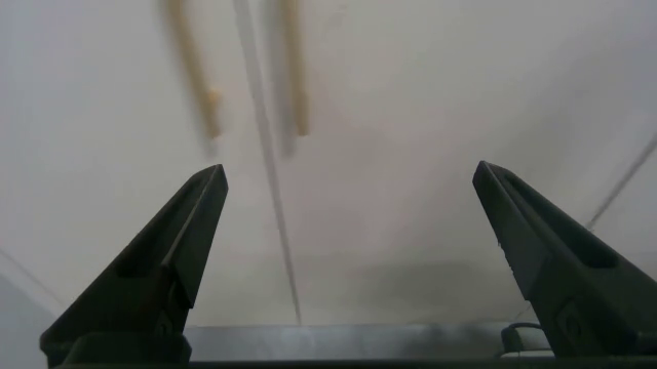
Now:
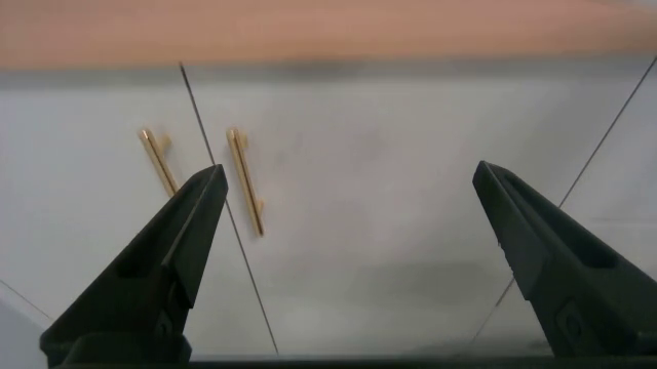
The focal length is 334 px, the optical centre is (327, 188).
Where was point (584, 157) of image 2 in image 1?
out of view
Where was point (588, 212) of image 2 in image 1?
out of view
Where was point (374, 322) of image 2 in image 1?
[415, 285]
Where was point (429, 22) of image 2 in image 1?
out of view
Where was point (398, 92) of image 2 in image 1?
out of view
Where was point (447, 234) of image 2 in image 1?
[528, 152]
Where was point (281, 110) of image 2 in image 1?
out of view
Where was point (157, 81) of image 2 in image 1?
out of view
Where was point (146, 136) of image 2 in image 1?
out of view
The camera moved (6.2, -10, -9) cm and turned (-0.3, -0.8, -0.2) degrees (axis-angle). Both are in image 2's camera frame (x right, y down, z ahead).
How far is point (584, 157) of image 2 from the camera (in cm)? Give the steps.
Same point in image 1: out of view, so can't triangulate
Depth by eye ≈ 35.0 cm
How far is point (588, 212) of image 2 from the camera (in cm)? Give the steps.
Same point in image 1: out of view, so can't triangulate
Depth by eye ≈ 41.5 cm
